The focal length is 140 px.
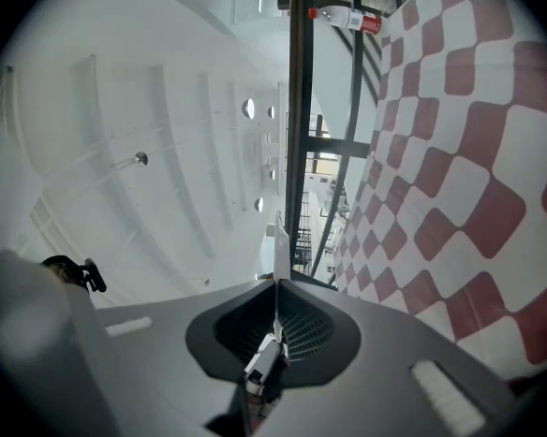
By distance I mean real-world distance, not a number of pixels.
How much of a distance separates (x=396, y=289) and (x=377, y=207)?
23.9 cm

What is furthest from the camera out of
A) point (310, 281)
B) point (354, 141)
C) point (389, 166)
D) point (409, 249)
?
point (310, 281)

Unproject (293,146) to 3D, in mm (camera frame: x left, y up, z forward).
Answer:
(-80, 292, 532)

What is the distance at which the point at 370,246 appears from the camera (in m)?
0.40

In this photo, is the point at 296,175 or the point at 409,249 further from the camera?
the point at 296,175

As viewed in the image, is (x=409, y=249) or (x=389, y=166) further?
(x=389, y=166)

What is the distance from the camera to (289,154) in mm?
559

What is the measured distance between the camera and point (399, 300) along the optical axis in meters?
0.23

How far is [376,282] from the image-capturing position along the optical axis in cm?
33.0

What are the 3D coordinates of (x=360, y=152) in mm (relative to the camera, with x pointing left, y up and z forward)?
(-361, 274, 502)

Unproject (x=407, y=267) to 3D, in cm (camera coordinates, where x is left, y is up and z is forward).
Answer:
(-28.4, -10.7, 22.3)

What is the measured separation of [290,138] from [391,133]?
1.178 feet

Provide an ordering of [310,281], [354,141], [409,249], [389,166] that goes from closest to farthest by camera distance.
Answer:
[409,249]
[389,166]
[354,141]
[310,281]

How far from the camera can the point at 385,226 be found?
1.071 feet

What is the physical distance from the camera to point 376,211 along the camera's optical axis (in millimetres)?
380

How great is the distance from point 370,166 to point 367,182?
0.187 feet

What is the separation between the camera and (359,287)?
427mm

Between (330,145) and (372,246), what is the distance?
418 millimetres

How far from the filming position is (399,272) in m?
0.25

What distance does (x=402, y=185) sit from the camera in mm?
259

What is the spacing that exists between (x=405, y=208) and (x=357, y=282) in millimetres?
322

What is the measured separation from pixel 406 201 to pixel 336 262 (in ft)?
1.75

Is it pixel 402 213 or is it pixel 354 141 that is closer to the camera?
pixel 402 213
